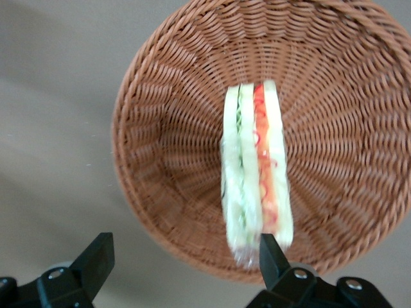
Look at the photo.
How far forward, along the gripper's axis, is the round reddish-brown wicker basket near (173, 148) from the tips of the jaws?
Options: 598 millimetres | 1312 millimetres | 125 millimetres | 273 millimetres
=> 125 millimetres
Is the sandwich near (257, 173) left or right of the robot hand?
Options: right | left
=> right
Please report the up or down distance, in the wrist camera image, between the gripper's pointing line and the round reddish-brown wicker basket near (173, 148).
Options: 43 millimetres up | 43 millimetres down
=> 43 millimetres up
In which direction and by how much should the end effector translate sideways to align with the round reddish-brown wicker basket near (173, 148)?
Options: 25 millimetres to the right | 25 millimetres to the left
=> 25 millimetres to the left
